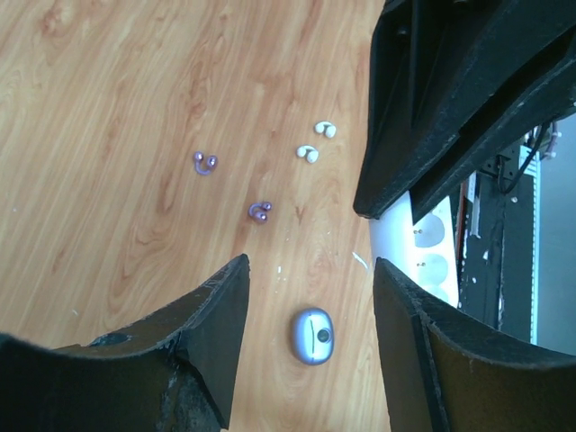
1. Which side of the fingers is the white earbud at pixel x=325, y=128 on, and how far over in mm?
I need to move sideways to line up with the white earbud at pixel x=325, y=128, and the move is 15 millimetres right.
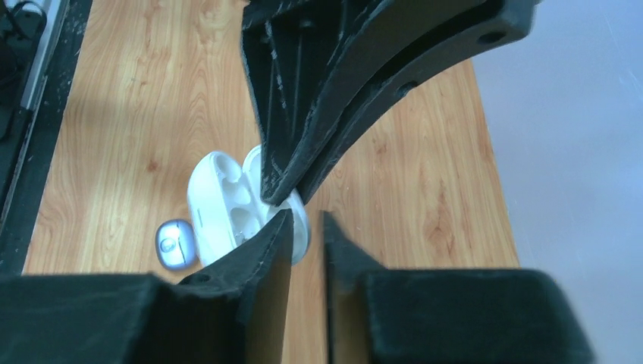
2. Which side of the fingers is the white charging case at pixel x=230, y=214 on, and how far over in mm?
I need to move sideways to line up with the white charging case, and the move is 32 millimetres left.
